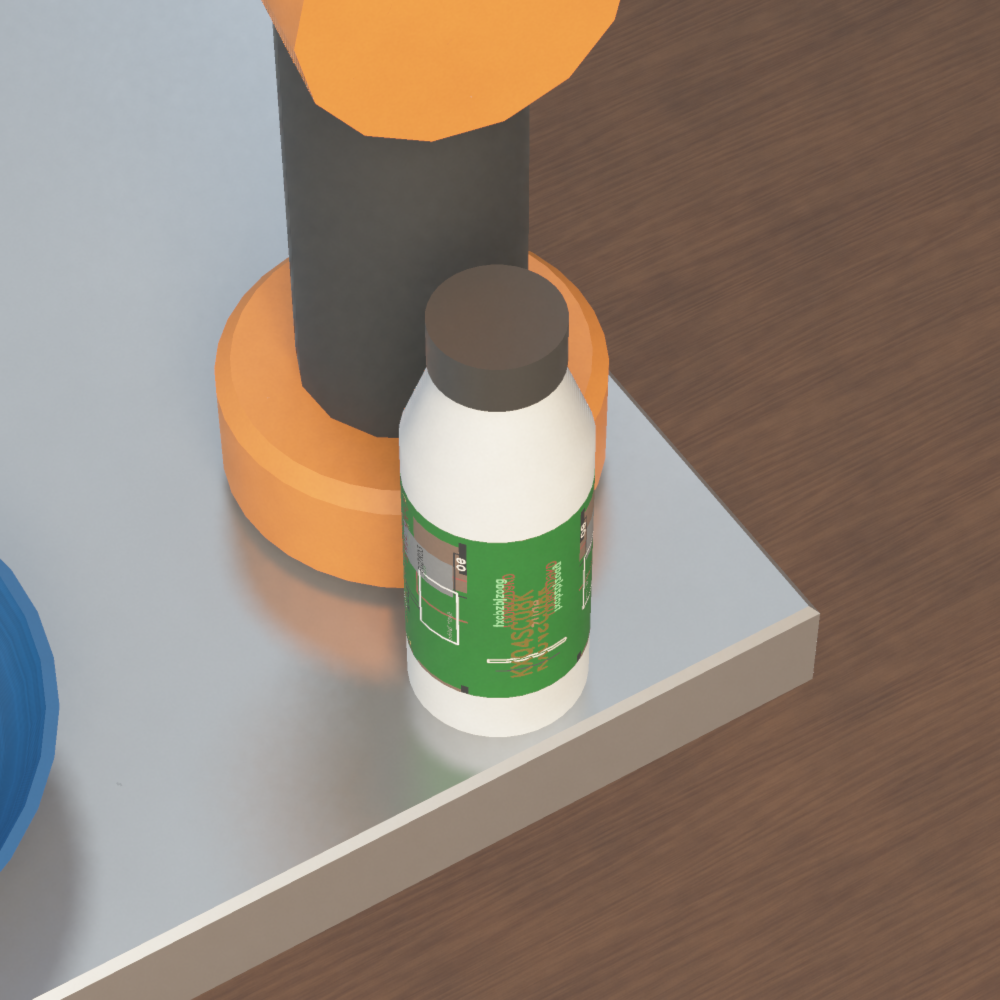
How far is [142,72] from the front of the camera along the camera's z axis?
3.022ft

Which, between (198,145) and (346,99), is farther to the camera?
(198,145)

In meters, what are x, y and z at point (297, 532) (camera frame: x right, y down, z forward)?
(-0.048, 0.008, 0.797)

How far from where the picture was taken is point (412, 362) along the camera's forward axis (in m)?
0.769

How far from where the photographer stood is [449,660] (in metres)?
0.759

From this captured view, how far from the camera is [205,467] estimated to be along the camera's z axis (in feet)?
2.721

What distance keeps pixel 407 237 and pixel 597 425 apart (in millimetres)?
87

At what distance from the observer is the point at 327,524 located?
2.585 feet

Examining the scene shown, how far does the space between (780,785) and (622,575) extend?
99.8 cm

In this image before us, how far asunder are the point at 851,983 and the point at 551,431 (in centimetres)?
104.8

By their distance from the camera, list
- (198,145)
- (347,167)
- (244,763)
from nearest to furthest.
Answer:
(347,167), (244,763), (198,145)

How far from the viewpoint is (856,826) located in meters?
1.772

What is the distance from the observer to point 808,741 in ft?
5.931

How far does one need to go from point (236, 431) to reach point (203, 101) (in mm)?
151

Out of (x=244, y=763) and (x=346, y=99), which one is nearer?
(x=346, y=99)

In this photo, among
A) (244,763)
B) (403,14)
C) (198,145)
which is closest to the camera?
(403,14)

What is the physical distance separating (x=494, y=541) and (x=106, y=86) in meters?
0.253

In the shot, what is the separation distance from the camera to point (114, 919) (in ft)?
2.443

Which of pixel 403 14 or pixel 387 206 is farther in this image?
pixel 387 206

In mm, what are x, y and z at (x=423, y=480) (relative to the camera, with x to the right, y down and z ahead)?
(-16, -4, 718)

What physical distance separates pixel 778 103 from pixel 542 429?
57.05 inches

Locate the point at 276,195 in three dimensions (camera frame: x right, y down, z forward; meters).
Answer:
(-0.059, -0.080, 0.890)

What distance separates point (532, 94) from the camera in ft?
2.298
